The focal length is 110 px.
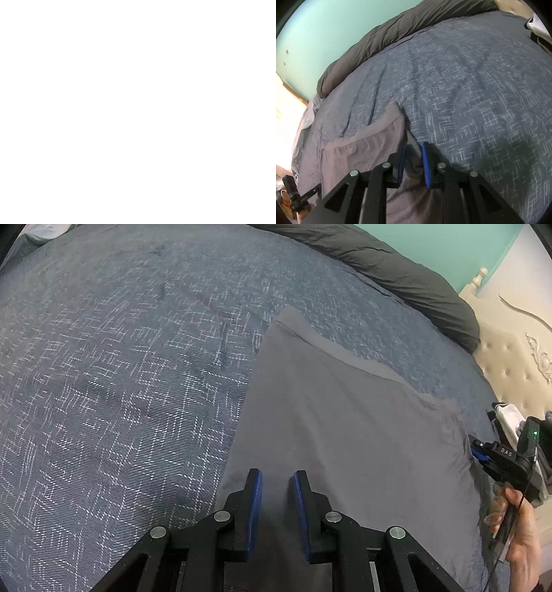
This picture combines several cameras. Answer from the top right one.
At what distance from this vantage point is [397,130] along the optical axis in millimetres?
148

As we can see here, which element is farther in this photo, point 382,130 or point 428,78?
point 428,78

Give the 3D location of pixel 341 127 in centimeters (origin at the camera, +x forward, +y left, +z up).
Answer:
(25.8, 20.9, -2.7)

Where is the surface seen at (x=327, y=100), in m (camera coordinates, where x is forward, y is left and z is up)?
(0.734, 0.805, 0.165)

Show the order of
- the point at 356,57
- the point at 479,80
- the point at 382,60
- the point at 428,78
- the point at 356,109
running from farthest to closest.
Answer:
the point at 356,57
the point at 382,60
the point at 356,109
the point at 428,78
the point at 479,80

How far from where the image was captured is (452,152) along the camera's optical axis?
0.345ft

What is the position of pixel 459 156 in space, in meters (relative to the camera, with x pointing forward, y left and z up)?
(0.099, -0.048, -0.040)

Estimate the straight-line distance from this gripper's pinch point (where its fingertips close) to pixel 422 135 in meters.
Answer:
0.02

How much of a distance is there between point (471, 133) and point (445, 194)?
7.5cm

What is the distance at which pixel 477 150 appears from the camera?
0.09 meters

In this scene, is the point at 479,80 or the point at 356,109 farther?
the point at 356,109

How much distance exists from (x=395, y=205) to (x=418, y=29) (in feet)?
2.38

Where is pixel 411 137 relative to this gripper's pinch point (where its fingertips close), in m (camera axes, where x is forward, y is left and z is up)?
(0.006, 0.004, 0.012)

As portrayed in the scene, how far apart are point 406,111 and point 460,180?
0.13 meters

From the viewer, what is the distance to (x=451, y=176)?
65 mm

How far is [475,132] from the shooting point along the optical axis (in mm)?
102

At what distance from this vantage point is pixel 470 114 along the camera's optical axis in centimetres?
11.5

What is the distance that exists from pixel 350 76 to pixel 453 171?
763 millimetres

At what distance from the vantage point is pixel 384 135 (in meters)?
0.16

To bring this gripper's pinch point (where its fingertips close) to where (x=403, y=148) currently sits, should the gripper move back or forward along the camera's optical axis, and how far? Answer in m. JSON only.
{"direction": "back", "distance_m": 0.022}

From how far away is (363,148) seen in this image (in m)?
0.17

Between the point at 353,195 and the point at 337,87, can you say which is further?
the point at 337,87

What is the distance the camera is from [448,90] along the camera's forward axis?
15.0cm

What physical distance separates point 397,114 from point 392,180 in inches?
4.28

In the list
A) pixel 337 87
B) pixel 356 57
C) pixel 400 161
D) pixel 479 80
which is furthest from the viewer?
pixel 337 87

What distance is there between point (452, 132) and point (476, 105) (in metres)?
0.05

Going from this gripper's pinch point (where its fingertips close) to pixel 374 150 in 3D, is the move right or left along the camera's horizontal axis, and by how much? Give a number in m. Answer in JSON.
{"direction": "left", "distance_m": 0.062}
